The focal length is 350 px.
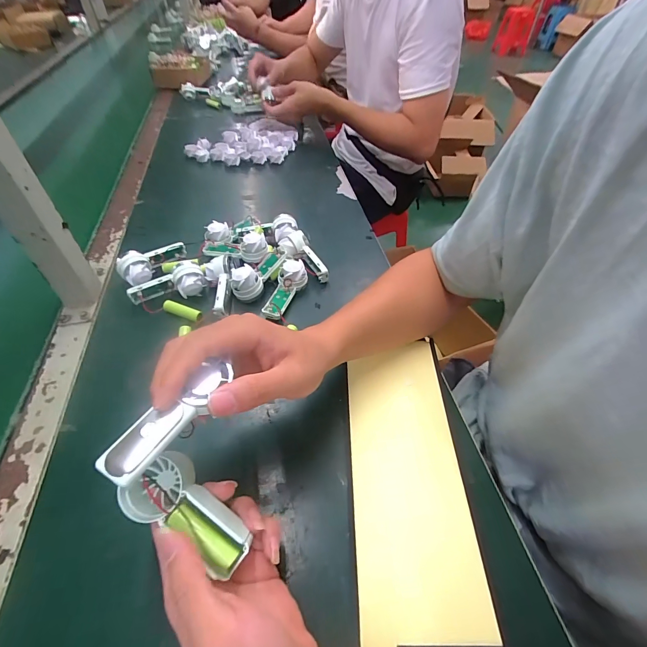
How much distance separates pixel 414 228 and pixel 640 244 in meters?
1.67

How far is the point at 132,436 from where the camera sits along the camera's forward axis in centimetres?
20.9

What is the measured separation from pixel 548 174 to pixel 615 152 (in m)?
0.04

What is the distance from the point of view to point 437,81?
0.71 metres

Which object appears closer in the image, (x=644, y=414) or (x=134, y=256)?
(x=644, y=414)

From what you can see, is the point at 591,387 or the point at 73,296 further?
the point at 73,296

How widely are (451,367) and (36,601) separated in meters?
0.52

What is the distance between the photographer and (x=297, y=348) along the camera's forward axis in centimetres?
26.4

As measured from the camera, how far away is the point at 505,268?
31.3 cm

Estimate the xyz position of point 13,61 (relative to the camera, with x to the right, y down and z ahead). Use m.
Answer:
(-1.059, -0.894, 1.191)

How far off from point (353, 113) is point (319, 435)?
2.328ft

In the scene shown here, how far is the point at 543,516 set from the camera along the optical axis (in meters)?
0.31

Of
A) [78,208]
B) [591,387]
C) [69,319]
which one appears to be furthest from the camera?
[78,208]

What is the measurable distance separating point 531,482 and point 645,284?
226mm

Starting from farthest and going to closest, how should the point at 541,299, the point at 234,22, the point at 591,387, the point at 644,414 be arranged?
1. the point at 234,22
2. the point at 541,299
3. the point at 591,387
4. the point at 644,414

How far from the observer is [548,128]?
0.793ft

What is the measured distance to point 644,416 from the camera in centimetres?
21.8

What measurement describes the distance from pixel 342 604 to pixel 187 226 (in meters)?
0.54

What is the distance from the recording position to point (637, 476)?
0.747 feet

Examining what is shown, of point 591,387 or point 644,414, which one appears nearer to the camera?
point 644,414

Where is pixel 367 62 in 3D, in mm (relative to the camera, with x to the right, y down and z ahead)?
(109, -644, 862)

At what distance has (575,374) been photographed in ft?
0.83

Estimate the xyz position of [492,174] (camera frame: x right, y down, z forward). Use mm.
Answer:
(148, -131, 307)
